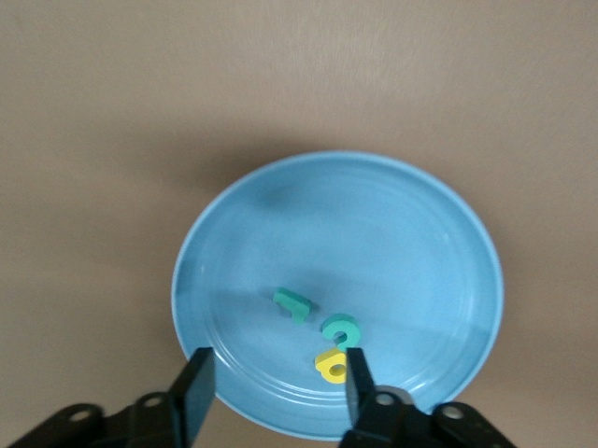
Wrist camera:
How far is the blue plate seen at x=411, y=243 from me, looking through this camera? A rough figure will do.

0.22 metres from the camera.

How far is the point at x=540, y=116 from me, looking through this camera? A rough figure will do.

0.20 metres from the camera.

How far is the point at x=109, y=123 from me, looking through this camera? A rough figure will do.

0.21 metres from the camera.

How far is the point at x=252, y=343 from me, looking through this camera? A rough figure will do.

0.25 metres from the camera.

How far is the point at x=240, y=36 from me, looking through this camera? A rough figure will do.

0.19 metres from the camera.

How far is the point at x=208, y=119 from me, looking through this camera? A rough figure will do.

0.21 metres from the camera.

